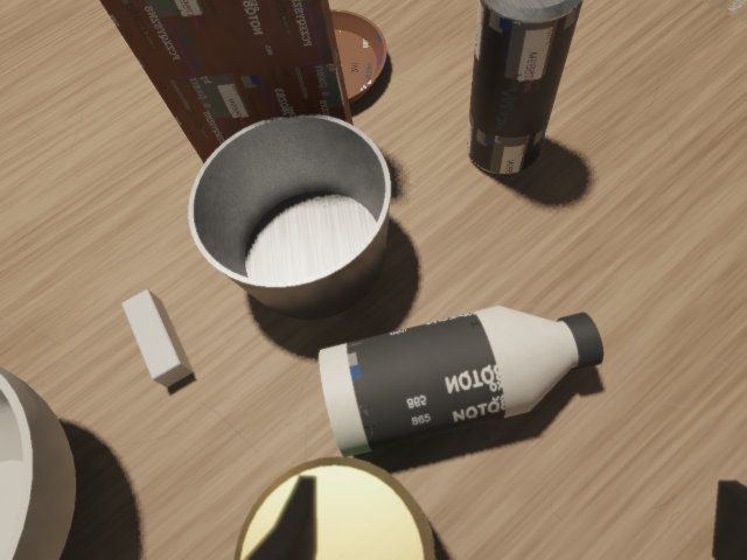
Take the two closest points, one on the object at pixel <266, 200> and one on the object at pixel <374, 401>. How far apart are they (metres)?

0.03

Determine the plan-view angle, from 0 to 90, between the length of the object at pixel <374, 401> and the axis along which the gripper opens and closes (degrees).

13

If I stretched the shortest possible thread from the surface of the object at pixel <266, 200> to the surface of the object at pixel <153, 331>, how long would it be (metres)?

0.05

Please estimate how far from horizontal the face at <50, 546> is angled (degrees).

77

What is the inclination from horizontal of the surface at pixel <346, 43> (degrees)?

0

